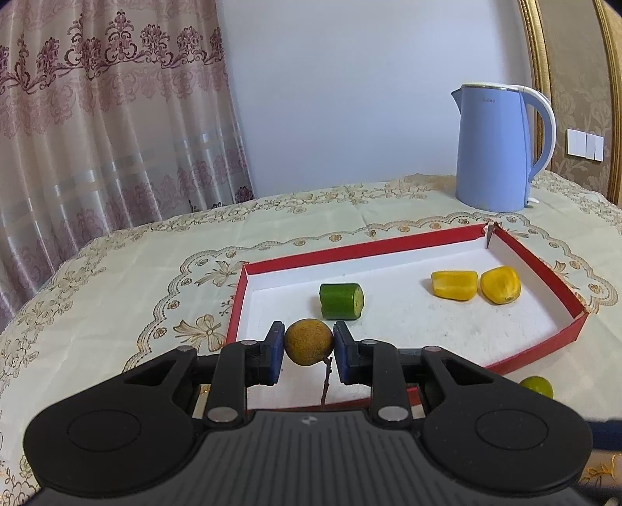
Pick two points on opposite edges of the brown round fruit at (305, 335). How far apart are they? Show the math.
True span ≈ 2.2 cm
Opposite edges: (299, 320), (317, 363)
Span in the image = √((317 − 299)² + (363 − 320)²) = 47 px
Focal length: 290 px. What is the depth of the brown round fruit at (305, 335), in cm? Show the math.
Depth = focal length × true span / span in the image = 290 × 2.2 / 47 = 13.6 cm
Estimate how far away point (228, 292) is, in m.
0.34
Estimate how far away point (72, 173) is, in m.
0.64
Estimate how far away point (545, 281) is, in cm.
22.7
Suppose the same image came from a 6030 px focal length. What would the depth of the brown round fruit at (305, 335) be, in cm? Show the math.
Depth = focal length × true span / span in the image = 6030 × 2.2 / 47 = 282.3 cm
